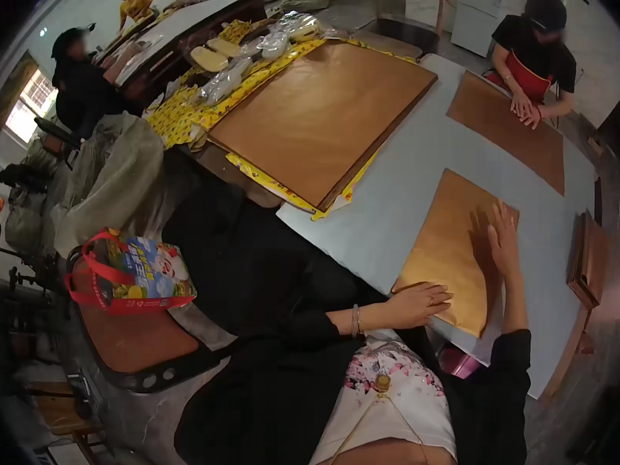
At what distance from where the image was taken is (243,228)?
63.5cm

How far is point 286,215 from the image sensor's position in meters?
0.571

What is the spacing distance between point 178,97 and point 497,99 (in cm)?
139.6

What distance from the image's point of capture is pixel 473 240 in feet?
1.553

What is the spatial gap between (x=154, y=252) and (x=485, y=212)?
87.8 cm

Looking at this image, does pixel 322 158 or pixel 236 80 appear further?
pixel 236 80

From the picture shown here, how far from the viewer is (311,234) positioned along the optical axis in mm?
549

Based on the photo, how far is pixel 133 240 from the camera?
19.50 inches

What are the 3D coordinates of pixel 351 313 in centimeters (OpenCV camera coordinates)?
(7.3, 14.6, 40.7)

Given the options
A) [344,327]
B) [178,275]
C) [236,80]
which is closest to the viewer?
[344,327]

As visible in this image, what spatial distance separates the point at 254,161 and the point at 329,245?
0.322 metres

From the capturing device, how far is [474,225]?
47.7 cm

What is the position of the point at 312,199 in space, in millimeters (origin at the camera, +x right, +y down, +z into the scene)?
(6, -77, 556)

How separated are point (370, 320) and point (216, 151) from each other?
0.652 m

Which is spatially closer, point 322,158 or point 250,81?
point 322,158

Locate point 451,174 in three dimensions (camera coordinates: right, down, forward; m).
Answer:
(0.364, -0.154, 0.525)

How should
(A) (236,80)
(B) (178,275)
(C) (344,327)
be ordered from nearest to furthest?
(C) (344,327)
(B) (178,275)
(A) (236,80)

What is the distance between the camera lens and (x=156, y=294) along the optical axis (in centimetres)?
47.8

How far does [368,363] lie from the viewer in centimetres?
26.0

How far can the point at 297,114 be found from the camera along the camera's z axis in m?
0.657

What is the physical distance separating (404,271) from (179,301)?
22.83 inches

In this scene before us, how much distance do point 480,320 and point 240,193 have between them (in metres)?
0.684
